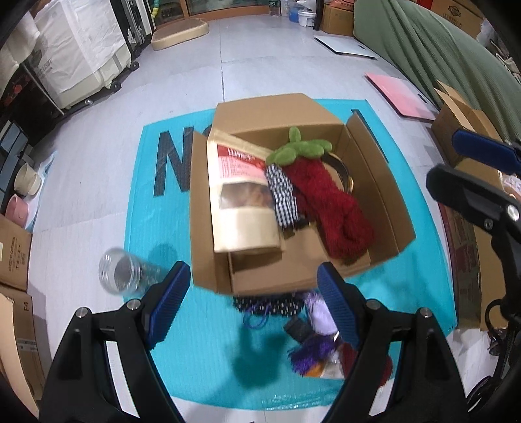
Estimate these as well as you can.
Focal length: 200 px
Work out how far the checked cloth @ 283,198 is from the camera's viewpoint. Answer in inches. 11.2 in
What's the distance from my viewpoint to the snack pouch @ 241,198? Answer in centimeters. 26.3 cm
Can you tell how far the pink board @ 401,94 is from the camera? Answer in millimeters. 486 mm
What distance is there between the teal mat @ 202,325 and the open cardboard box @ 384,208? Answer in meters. 0.323 m
